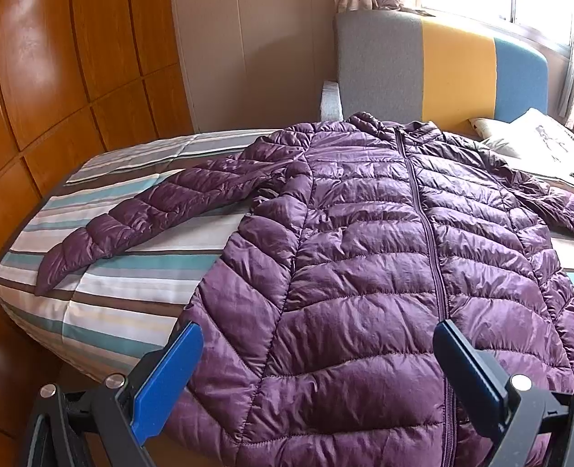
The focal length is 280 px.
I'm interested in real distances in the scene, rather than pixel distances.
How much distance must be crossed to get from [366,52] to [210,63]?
88.3 cm

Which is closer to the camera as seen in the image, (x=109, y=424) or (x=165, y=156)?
(x=109, y=424)

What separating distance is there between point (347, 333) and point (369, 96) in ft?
3.564

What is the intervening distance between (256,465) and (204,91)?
171.7 cm

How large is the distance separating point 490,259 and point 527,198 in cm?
19.4

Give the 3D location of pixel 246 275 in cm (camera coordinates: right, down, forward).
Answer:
(-3.6, 3.7, 24.3)

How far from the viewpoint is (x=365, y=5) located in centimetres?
89.4

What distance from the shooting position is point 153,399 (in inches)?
2.68

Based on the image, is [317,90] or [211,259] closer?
[211,259]

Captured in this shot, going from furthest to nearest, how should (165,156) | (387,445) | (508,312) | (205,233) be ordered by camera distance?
(165,156) → (205,233) → (508,312) → (387,445)

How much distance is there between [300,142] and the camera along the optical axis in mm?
432

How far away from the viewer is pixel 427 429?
0.126 meters

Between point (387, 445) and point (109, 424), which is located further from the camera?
point (387, 445)

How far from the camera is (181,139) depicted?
0.629 meters

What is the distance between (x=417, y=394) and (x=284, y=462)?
99mm

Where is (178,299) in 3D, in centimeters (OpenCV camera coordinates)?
(-11.6, 6.9, 27.4)

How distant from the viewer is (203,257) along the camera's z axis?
1.046 feet

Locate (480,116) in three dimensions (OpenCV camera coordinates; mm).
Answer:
(838, -530, 931)

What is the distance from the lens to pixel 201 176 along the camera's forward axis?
1.335 feet

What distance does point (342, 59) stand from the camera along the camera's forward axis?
3.144ft

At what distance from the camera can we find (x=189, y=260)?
1.039 feet

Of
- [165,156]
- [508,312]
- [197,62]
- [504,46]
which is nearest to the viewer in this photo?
[508,312]

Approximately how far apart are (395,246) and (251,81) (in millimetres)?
1441
